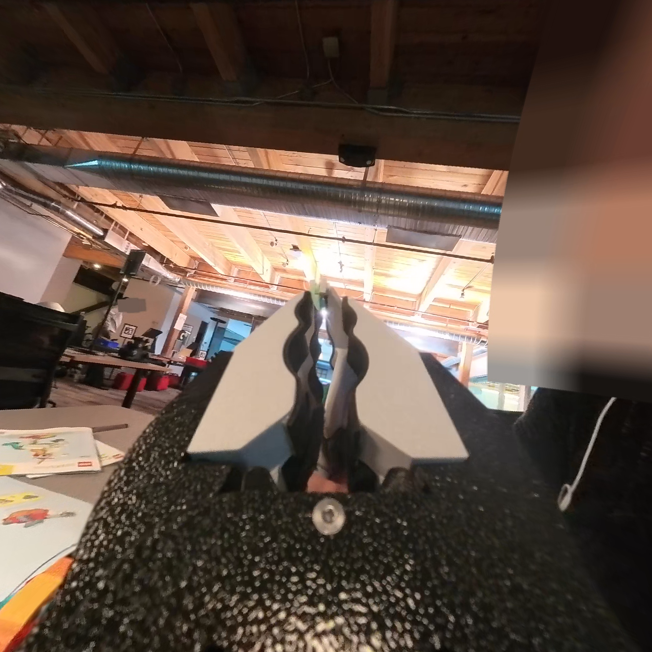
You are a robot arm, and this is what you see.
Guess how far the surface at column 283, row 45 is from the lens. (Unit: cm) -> 218.8 cm
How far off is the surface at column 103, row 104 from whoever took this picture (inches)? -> 104.9 in
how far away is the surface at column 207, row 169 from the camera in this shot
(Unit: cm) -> 276.7 cm
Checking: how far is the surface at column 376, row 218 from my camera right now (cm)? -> 261.3 cm
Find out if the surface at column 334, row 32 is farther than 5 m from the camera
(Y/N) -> N
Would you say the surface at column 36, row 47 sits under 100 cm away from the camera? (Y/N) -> N
